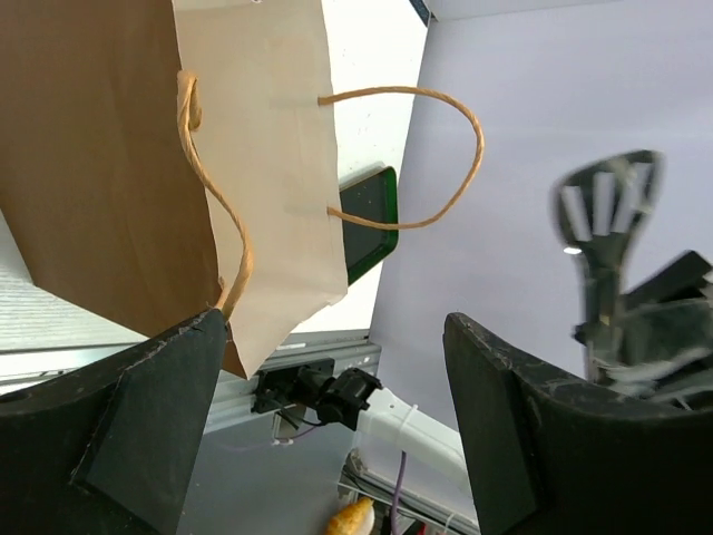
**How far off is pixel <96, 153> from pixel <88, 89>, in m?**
0.03 metres

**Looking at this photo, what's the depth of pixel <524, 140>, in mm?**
867 millimetres

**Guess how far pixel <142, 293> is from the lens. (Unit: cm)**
28 centimetres

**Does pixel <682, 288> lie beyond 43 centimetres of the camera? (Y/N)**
N

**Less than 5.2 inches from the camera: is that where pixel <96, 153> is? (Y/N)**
N

